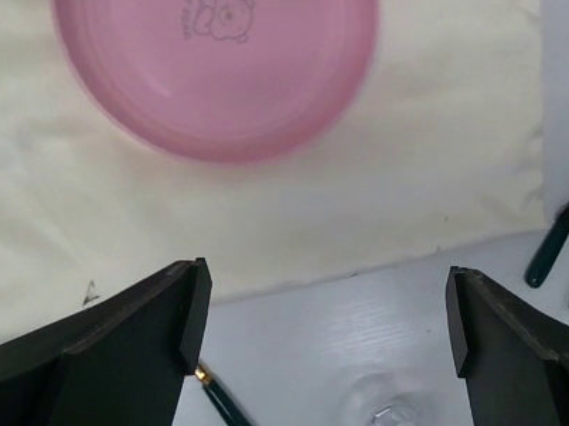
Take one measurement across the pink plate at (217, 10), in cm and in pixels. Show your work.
Actual size ≈ 20.3 cm
Edges: (54, 16), (377, 16)
Size in the image = 377 - 54 = 323 px
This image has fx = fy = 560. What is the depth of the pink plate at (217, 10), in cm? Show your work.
Distance from the camera = focal length · actual size / size in the image = 560 · 20.3 / 323 = 35.2 cm
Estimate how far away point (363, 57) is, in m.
0.386
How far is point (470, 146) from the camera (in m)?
0.429
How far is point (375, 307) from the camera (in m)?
0.430
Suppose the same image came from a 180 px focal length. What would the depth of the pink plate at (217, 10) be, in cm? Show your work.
Distance from the camera = focal length · actual size / size in the image = 180 · 20.3 / 323 = 11.3 cm
